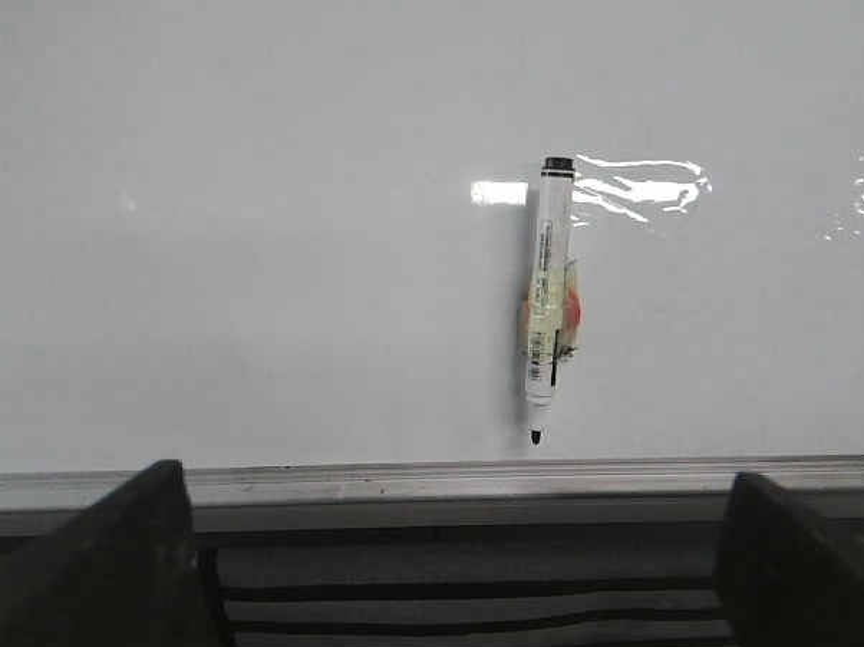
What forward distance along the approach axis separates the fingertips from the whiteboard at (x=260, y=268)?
Approximately 9.1 inches

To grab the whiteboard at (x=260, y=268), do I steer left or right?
Left

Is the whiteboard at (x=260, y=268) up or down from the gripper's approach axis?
Down

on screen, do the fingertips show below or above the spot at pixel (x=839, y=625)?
Above

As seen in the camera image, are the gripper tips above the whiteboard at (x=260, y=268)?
No

